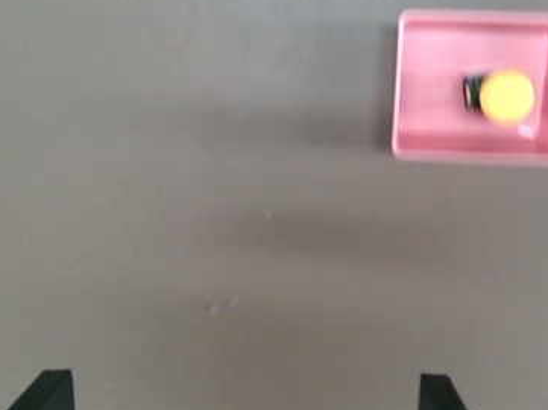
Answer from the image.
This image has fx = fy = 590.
[request] Which has the lower depth value, the button at pixel (504,96) or the box at pixel (424,81)?
[reply] the button
[request] How broad is the button at pixel (504,96)? Report lengths in millimetres.
[reply] 41 mm
